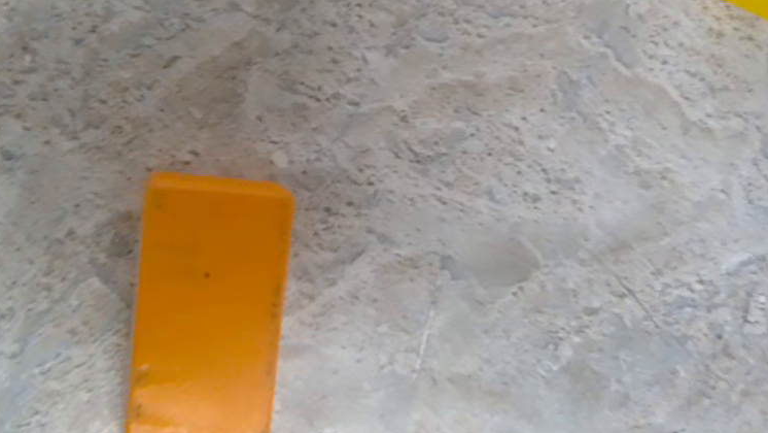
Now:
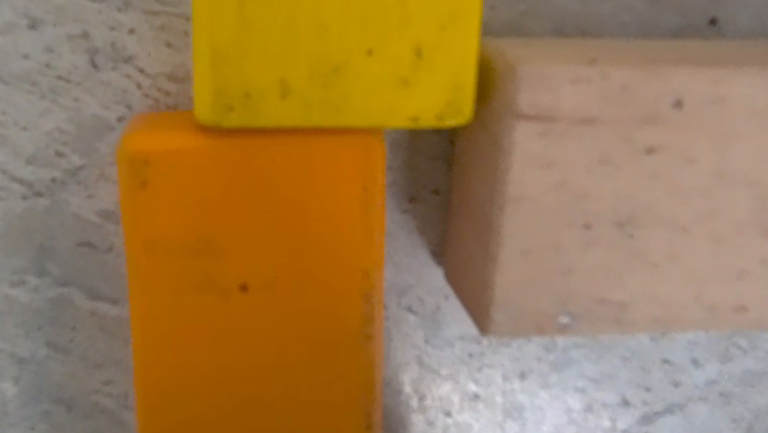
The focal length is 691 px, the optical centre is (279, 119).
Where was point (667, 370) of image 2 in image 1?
out of view
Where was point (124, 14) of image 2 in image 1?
out of view
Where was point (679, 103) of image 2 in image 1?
out of view
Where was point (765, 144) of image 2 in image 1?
out of view
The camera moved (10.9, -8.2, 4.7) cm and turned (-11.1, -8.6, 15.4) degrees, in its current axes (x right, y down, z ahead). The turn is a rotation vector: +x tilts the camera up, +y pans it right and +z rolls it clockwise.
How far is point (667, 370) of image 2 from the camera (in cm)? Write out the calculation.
Match in image 1: out of view, so can't triangulate
Estimated depth ≈ 9.5 cm
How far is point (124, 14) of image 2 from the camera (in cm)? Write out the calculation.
Match in image 1: out of view, so can't triangulate
Estimated depth ≈ 7.8 cm
